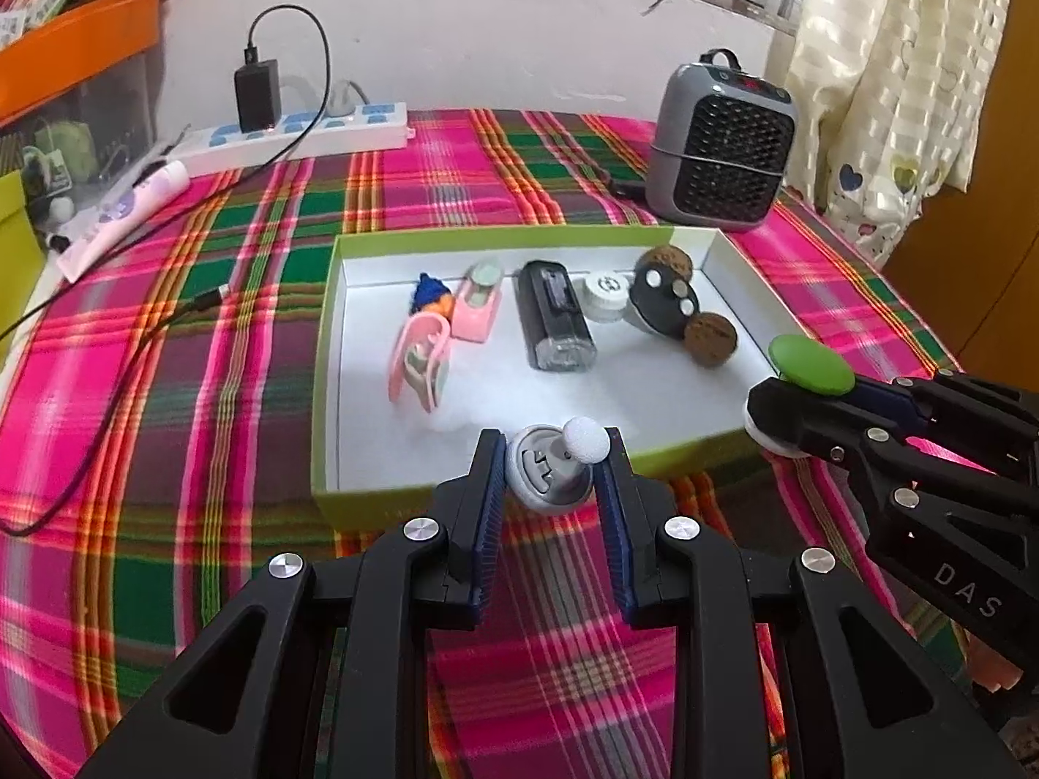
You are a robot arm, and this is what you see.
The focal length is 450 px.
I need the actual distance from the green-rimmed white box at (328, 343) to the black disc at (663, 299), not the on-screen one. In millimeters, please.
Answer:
It comes to 174 millimeters.
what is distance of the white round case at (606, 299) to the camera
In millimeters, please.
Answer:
Roughly 239 millimeters.
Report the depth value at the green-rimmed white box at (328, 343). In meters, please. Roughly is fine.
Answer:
The camera is 0.18 meters from the green-rimmed white box at (328, 343).
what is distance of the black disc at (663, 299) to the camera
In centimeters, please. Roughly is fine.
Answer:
About 25 centimeters from the camera.
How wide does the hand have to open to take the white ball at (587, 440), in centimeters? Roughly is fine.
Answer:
Just about 1 centimeter.
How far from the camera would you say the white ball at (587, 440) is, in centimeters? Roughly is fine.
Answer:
Its depth is about 10 centimeters.
